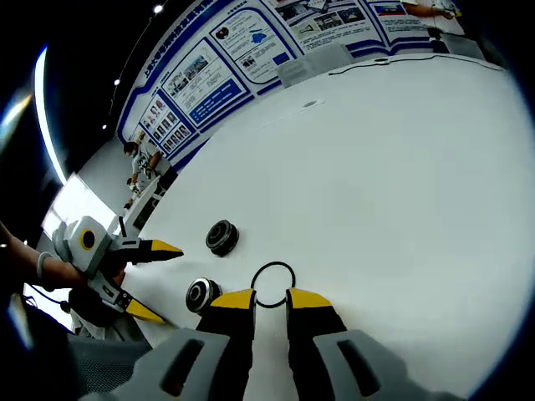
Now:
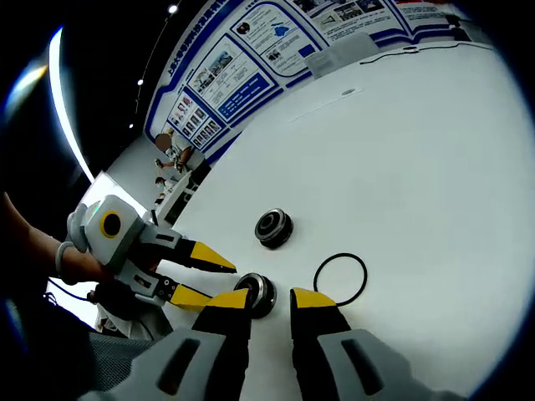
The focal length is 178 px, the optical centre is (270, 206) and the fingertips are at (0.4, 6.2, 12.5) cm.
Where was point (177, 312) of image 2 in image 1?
[138, 320]
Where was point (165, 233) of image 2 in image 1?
[129, 239]
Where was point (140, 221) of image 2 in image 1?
[108, 237]
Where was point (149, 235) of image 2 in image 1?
[116, 245]
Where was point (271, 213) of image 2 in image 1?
[219, 224]
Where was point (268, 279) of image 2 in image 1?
[215, 283]
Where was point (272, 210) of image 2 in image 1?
[221, 222]
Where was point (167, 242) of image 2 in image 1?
[132, 245]
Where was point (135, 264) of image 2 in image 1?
[104, 275]
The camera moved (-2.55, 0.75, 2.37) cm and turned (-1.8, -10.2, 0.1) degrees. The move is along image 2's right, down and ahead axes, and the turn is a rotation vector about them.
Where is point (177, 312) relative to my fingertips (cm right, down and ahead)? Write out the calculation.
Match in image 1: (138, 320)
Lens distortion: too large to triangulate
Depth by eye ≈ 23.0 cm
Right of the camera ≈ -15.7 cm
Down from the camera ≈ 17.8 cm
Offset = (right, down, depth) - fingertips = (-15.7, 17.8, 23.0) - (0.4, 6.2, 12.5) = (-16.1, 11.6, 10.5) cm
Is that point where the fingertips would close? no
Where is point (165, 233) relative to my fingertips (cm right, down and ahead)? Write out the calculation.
Match in image 1: (129, 239)
Lens distortion: too large to triangulate
Depth by eye ≈ 17.4 cm
Right of the camera ≈ -12.0 cm
Down from the camera ≈ 3.0 cm
Offset = (right, down, depth) - fingertips = (-12.0, 3.0, 17.4) - (0.4, 6.2, 12.5) = (-12.4, -3.2, 4.9) cm
Is that point where the fingertips would close? no
